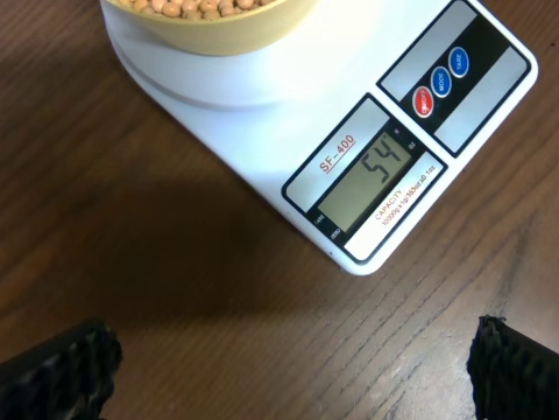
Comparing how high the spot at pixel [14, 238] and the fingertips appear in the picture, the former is higher.
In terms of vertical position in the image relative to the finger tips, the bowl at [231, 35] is further up.
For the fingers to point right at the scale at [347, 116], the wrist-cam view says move up.
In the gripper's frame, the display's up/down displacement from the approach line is 0.012 m up.
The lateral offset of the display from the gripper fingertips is 0.043 m right.
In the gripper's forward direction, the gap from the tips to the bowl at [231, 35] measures 0.093 m.
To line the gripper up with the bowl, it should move 0.026 m left and 0.068 m up.
